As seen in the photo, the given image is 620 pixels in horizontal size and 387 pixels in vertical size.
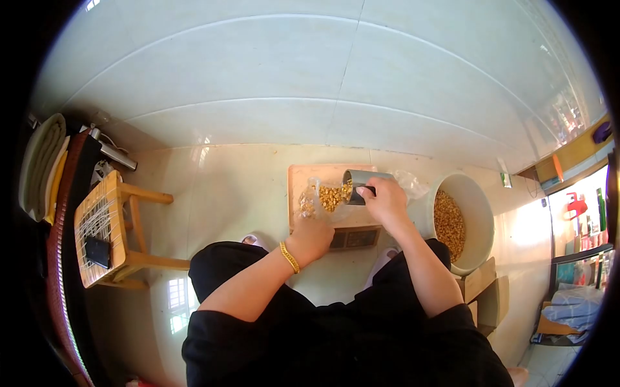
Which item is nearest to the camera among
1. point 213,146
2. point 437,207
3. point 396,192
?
point 396,192

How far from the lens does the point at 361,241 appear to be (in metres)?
0.721

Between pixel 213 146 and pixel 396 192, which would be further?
pixel 213 146

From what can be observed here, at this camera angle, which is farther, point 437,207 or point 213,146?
point 213,146

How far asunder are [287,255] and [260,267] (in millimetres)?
46

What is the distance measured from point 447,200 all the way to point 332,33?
680 mm

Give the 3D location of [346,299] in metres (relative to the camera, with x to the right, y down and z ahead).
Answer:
(0.116, 0.384, 0.690)

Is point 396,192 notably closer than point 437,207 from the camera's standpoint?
Yes

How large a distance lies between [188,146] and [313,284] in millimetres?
854

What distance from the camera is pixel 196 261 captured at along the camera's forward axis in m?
0.290

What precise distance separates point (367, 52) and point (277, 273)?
535mm

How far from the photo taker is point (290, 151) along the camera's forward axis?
0.858 metres

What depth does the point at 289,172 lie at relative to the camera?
2.269ft

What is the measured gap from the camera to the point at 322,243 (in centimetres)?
35.6

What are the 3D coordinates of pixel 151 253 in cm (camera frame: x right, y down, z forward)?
(-74.4, 24.6, 64.5)

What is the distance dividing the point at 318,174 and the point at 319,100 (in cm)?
25.7

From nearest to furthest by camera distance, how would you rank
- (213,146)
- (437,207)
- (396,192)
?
(396,192)
(437,207)
(213,146)

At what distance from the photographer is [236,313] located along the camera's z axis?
0.229 metres

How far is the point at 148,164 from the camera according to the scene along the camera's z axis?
2.537ft

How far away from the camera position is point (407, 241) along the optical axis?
0.322m

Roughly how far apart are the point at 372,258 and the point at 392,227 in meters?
0.460

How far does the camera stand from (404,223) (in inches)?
12.94

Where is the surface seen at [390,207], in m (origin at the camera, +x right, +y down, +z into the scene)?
(0.132, 0.016, 0.335)
